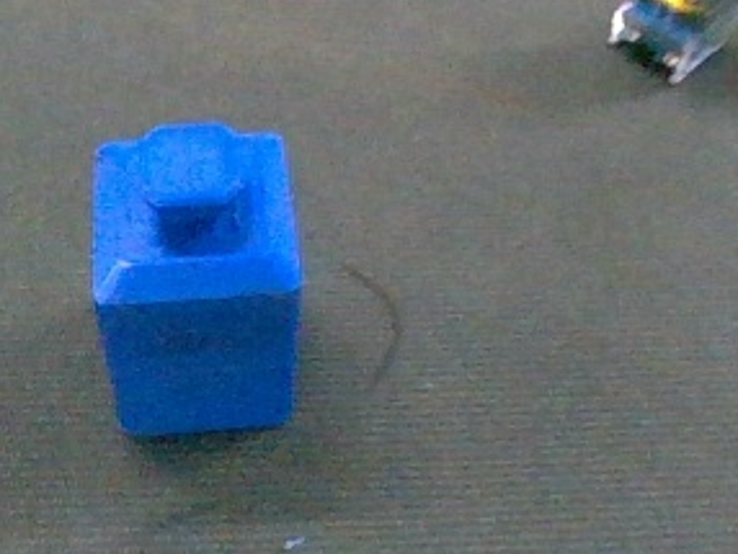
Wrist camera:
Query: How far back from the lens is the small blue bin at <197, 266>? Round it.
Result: Roughly 22cm.
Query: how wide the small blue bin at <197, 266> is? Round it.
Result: The small blue bin at <197, 266>: about 4cm.
